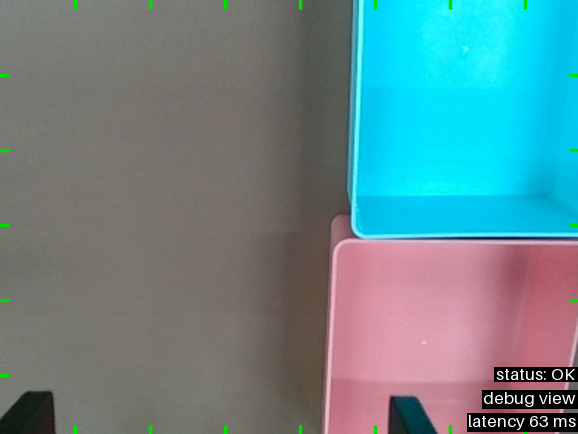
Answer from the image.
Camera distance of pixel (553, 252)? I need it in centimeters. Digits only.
60.0
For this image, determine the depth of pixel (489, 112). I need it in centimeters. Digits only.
59.1
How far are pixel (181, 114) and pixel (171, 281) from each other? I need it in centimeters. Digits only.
19.0
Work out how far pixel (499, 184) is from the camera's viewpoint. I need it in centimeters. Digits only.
61.5
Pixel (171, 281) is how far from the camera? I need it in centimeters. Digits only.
63.9
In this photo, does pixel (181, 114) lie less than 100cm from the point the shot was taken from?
yes
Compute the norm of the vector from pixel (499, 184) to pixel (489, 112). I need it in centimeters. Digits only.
7.9
